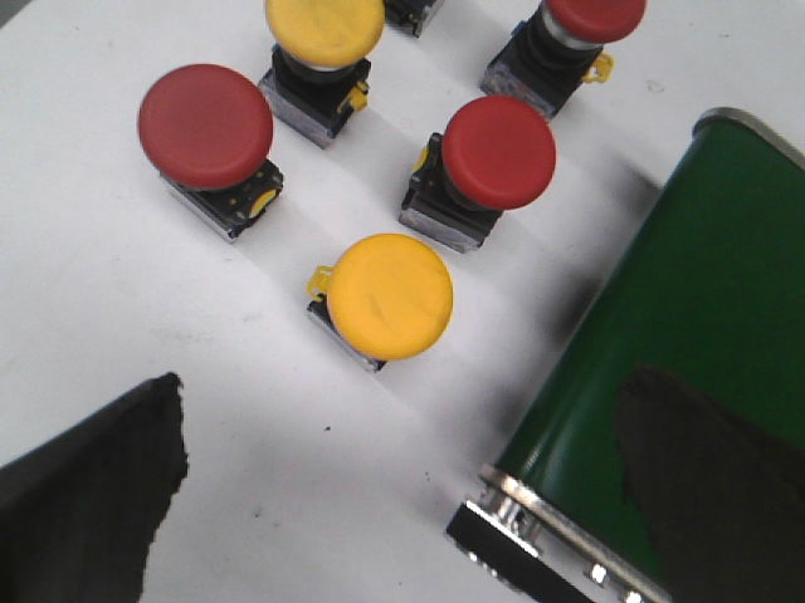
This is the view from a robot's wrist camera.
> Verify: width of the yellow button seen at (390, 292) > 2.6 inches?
no
